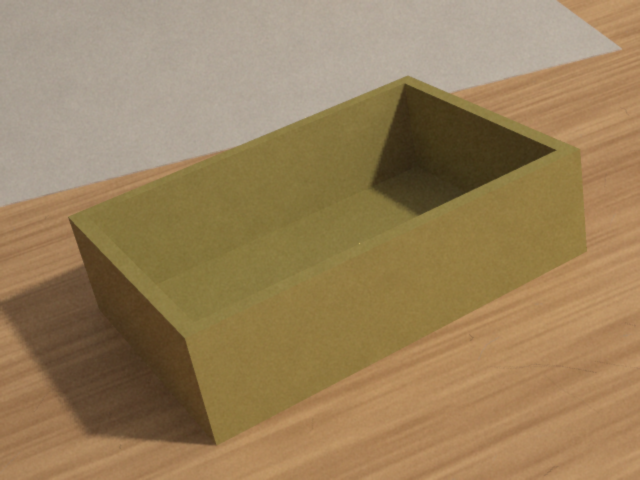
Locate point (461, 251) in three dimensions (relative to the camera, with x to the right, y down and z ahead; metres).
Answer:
(0.047, 0.004, 0.372)

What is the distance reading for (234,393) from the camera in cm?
34.4

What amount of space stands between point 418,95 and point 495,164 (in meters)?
0.050

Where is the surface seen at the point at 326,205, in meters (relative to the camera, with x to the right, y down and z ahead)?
(0.003, -0.014, 0.460)

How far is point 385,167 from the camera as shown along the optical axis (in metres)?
0.469

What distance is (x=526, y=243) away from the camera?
0.386 m

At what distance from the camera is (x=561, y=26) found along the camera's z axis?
23.19 inches

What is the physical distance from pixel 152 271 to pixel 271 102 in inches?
6.65

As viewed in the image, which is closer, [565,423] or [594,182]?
[565,423]

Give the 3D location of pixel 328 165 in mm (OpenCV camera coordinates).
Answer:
(3, -30, 453)

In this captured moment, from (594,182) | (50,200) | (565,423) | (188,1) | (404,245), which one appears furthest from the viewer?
(188,1)

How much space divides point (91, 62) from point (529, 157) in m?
0.353

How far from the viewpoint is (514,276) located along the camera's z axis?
1.277 feet

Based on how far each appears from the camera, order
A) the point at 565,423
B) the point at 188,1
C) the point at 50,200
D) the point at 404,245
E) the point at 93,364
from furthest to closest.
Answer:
the point at 188,1
the point at 50,200
the point at 93,364
the point at 404,245
the point at 565,423

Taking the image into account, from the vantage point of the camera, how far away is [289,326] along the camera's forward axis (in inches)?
13.60

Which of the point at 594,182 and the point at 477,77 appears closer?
the point at 594,182

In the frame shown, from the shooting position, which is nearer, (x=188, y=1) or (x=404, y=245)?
(x=404, y=245)

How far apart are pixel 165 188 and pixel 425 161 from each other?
11.5 cm

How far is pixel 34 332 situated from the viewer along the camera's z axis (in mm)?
424

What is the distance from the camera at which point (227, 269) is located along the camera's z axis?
0.432 m

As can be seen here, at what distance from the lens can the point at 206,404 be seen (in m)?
0.340

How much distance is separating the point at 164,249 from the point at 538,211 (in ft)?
0.469

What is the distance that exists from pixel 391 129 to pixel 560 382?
0.510 feet
